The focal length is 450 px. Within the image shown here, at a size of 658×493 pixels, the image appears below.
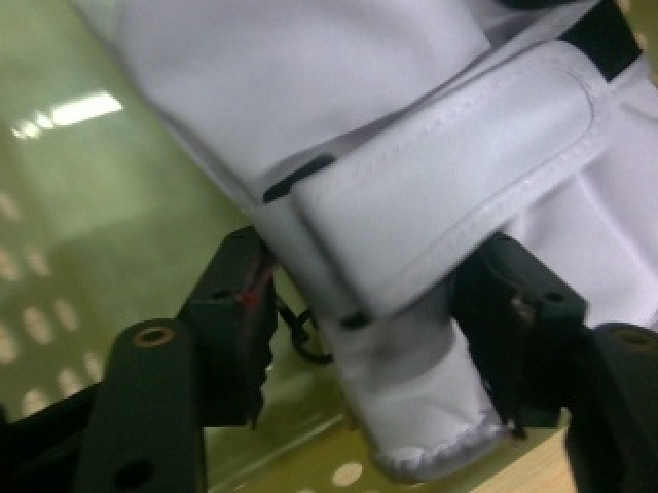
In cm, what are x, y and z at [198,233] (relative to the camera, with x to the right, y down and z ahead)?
(-4.0, -0.4, 13.6)

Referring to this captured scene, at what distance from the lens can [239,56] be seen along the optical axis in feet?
0.25

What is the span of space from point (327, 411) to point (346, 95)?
0.10 metres

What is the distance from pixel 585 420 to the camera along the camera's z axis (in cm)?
6.5

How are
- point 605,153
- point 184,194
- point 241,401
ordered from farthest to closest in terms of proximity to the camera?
point 184,194, point 605,153, point 241,401

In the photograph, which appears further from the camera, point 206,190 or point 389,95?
point 206,190

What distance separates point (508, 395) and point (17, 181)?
12.9 cm

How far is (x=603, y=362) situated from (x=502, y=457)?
66mm

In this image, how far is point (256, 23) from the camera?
0.07 metres

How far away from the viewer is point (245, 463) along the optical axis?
5.35 inches

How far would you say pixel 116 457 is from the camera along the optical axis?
4.5 centimetres

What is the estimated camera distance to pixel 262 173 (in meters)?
0.08

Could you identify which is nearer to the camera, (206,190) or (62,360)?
(62,360)

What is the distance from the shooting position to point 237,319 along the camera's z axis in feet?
0.21

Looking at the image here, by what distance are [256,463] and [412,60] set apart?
4.76 inches

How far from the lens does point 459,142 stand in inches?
3.22

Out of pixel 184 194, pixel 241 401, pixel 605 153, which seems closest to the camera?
pixel 241 401

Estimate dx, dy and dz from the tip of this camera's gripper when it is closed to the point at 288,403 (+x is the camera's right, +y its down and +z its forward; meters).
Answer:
(-0.021, 0.042, 0.027)

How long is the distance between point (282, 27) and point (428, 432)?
8.9 centimetres

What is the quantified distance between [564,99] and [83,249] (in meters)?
0.13

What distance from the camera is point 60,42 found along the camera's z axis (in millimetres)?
129

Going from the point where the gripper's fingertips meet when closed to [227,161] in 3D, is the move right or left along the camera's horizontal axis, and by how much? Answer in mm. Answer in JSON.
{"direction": "left", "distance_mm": 27}

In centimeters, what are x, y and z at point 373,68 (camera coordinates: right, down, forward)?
(0.8, -3.2, 8.0)

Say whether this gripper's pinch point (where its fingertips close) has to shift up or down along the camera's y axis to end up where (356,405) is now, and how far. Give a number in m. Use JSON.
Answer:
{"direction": "down", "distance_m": 0.028}

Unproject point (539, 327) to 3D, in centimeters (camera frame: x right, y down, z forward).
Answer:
(3.2, 1.2, 6.7)

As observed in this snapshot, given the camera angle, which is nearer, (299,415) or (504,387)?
(504,387)

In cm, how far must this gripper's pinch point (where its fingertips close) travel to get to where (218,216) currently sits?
5.2
